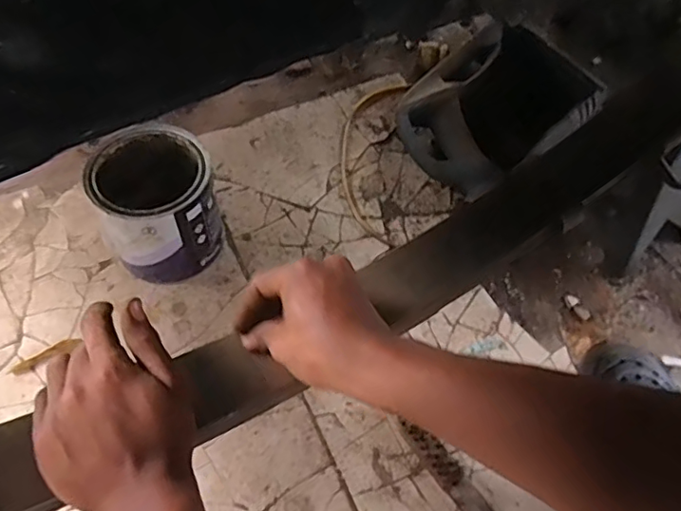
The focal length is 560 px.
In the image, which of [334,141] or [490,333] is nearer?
[490,333]

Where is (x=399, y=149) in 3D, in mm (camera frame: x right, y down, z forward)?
(94, -170, 895)

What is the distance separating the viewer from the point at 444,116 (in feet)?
2.73

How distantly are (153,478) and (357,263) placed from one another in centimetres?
49.5

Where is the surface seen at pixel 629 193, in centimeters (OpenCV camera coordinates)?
(43.8, -9.4, 84.7)

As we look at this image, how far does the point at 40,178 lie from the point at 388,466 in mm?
654

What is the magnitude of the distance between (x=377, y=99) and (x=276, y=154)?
0.20 metres

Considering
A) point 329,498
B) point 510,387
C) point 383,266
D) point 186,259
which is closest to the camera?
point 510,387

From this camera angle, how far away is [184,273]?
0.75 metres

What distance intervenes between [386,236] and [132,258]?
35.0 cm

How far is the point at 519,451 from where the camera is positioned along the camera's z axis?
0.32 meters

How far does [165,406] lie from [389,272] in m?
0.23

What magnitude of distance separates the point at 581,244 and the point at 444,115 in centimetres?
28.3

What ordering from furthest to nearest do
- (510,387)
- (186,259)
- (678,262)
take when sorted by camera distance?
(678,262) > (186,259) > (510,387)

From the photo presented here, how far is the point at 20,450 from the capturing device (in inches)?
14.16

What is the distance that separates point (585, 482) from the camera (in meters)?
0.30

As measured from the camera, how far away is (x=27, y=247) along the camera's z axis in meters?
0.77

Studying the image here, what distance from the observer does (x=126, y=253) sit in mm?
708

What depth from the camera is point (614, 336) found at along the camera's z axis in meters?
0.75

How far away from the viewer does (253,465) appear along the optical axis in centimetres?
64.9

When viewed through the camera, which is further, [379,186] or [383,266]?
[379,186]

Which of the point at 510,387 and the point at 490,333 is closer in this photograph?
the point at 510,387

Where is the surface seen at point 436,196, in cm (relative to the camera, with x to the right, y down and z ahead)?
(15.0, -9.3, 87.0)
